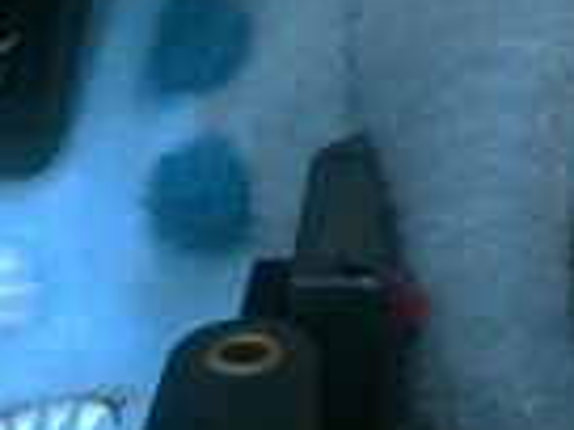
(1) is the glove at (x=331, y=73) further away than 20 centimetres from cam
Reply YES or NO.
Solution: NO
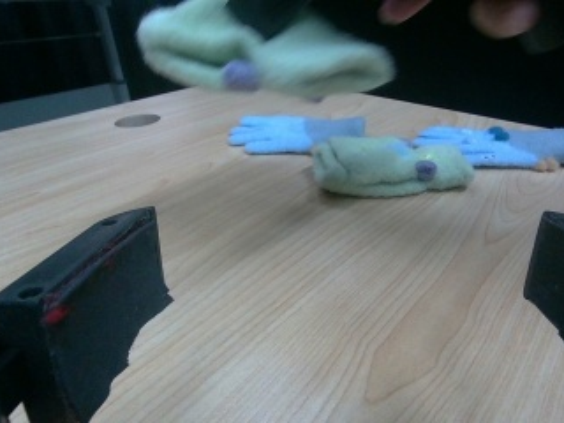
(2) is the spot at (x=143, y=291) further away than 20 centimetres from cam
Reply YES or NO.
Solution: NO
